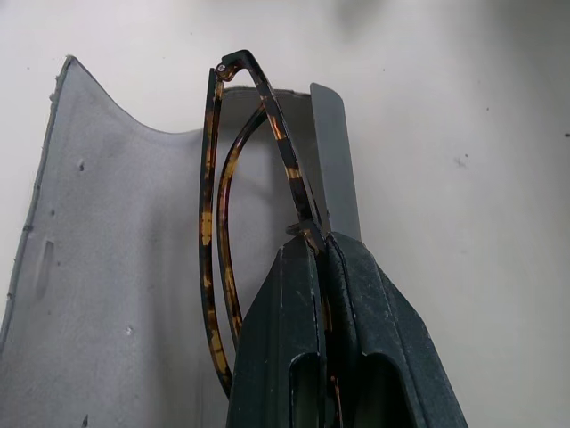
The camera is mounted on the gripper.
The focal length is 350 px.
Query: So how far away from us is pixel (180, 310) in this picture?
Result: 0.12 metres or so.
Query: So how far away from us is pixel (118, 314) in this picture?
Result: 0.12 metres or so.
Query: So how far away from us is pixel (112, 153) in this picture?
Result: 0.14 metres or so.
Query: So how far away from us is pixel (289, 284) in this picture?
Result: 0.07 metres or so.
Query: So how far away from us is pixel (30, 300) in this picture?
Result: 0.10 metres or so.
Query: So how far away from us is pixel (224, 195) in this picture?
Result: 0.12 metres or so.
